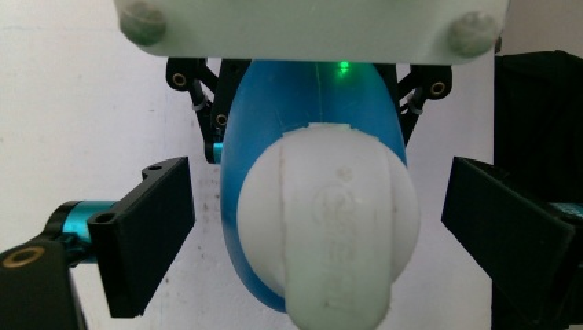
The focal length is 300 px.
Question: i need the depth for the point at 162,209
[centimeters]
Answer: Roughly 8.5 centimeters from the viewpoint.

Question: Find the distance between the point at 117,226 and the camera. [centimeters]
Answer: About 6.5 centimeters.

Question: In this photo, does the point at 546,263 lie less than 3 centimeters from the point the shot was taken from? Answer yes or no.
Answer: no

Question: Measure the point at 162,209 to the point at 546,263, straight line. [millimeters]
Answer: Roughly 95 millimeters in a straight line.

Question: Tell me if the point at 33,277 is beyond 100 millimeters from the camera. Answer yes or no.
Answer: no

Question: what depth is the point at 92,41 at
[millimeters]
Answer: The camera is 276 millimeters from the point at 92,41.

